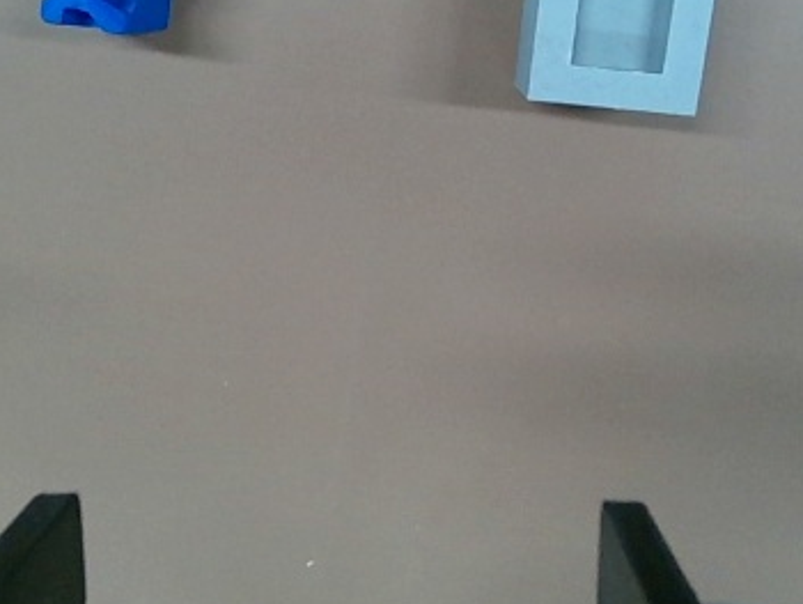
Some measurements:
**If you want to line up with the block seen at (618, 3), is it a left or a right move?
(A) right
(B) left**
(A) right

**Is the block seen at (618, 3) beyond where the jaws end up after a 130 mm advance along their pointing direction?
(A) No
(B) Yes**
(B) Yes

